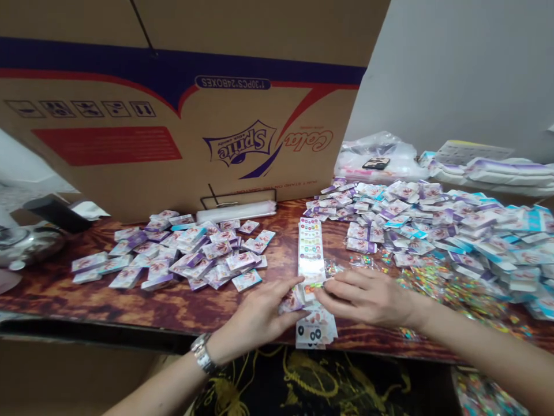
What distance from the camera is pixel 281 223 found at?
0.60 meters

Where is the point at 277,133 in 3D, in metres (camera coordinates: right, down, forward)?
(0.001, -0.249, 0.460)

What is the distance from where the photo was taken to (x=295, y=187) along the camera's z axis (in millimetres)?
644

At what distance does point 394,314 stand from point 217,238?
39.5 centimetres

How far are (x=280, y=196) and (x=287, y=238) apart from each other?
0.21 metres

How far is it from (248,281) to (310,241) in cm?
19.4

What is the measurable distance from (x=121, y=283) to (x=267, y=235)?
0.36 m

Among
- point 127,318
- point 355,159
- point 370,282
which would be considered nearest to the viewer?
point 370,282

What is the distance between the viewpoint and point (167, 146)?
0.42 m

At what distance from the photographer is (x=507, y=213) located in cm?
43.5

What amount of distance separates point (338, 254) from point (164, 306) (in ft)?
1.45

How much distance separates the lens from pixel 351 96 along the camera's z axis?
428mm

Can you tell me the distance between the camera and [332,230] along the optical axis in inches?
22.76

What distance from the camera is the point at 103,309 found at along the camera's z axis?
0.42 m

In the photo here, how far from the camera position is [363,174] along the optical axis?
653mm

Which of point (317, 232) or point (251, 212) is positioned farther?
point (251, 212)

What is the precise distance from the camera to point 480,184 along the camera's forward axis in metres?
0.56

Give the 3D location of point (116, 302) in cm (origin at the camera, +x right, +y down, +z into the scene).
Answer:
(-35.1, 27.5, 42.8)

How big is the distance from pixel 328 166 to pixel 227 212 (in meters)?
0.39

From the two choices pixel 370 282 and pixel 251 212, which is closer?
pixel 370 282

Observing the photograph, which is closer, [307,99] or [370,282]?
[370,282]

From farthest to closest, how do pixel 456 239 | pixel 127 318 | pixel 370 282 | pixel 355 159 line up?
pixel 355 159 → pixel 456 239 → pixel 127 318 → pixel 370 282

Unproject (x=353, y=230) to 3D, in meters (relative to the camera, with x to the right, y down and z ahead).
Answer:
(0.241, 0.095, 0.551)
